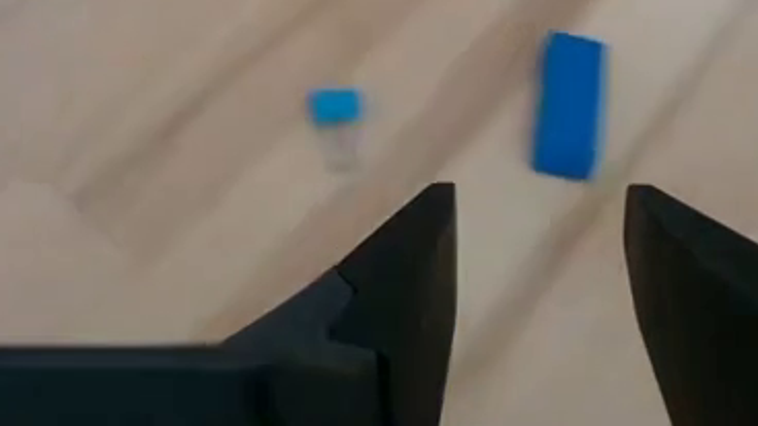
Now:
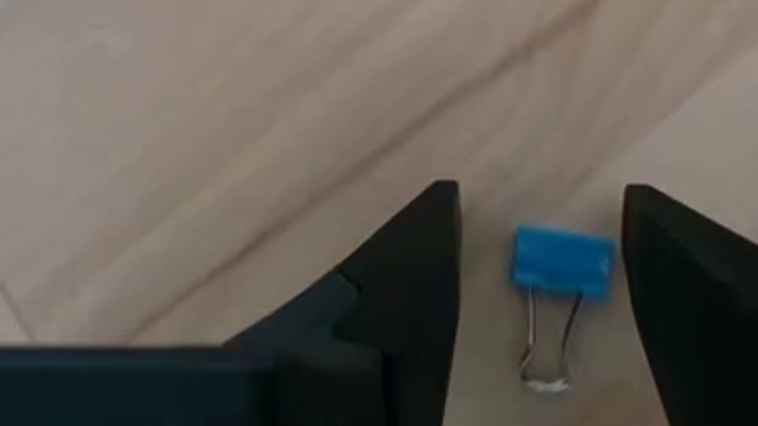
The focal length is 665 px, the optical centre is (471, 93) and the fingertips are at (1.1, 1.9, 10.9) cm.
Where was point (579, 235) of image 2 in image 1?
[342, 89]
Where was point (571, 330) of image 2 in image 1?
[348, 143]
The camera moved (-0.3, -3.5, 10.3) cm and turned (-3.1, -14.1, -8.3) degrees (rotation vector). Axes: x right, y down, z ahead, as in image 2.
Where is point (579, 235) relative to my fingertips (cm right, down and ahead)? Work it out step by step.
In image 1: (342, 89)
Lens distortion: small
Without the rotation = (342, 89) rotated by (3.1, 14.1, 8.3) degrees = (511, 47)
Parallax in y = 47 - 235 = -188 px
Pixels from centre = 47 - 93 = -46 px
Depth = (focal length × move down - pixels from centre × move ahead) / parallax = (665 × (-3.5) - (-46) × 10.3) / (-188) = (-2327.5 - (-473.8)) / (-188) = -1853.7 / (-188) = 9.9 cm
Right of the camera = (x - centre x) × depth / focal length = (579 - 471) × 9.9 / 665 = 1.6 cm
Down from the camera = (y - centre y) × depth / focal length = (235 - 93) × 9.9 / 665 = 2.1 cm
Offset = (right, down, depth) - fingertips = (1.6, 2.1, 9.9) - (1.1, 1.9, 10.9) = (0.5, 0.2, -1.0) cm
Between the fingers? yes
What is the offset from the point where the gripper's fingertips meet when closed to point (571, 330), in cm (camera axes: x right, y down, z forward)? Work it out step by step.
In image 1: (348, 143)
Lens distortion: small
Without the rotation = (348, 143) rotated by (3.1, 14.1, 8.3) degrees = (509, 100)
Parallax in y = 100 - 330 = -230 px
Pixels from centre = 100 - 93 = 7 px
Depth = (focal length × move down - pixels from centre × move ahead) / parallax = (665 × (-3.5) - 7 × 10.3) / (-230) = (-2327.5 - 72.1) / (-230) = -2399.6 / (-230) = 10.4 cm
Right of the camera = (x - centre x) × depth / focal length = (571 - 471) × 10.4 / 665 = 1.6 cm
Down from the camera = (y - centre y) × depth / focal length = (330 - 93) × 10.4 / 665 = 3.7 cm
Offset = (right, down, depth) - fingertips = (1.6, 3.7, 10.4) - (1.1, 1.9, 10.9) = (0.5, 1.8, -0.5) cm
Between the fingers? maybe
